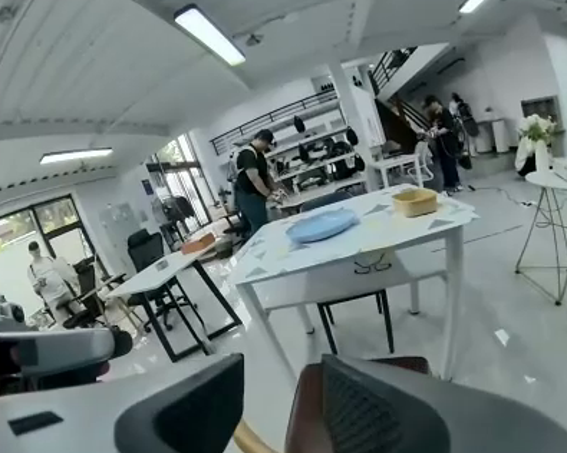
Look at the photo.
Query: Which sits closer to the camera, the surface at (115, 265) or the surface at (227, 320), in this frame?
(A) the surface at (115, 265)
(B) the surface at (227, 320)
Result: (B)
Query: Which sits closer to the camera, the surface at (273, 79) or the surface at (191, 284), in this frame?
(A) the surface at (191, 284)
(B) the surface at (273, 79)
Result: (A)
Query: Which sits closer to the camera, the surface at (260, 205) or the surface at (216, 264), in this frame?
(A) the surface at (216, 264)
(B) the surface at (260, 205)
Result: (B)
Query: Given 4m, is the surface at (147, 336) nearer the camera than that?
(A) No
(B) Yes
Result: (B)
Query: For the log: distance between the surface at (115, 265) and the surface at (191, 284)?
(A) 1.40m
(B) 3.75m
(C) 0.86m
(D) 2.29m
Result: (D)
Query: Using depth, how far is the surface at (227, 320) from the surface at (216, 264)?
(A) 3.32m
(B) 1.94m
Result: (B)
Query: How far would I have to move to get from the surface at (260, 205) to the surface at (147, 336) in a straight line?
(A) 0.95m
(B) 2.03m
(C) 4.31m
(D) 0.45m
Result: (B)
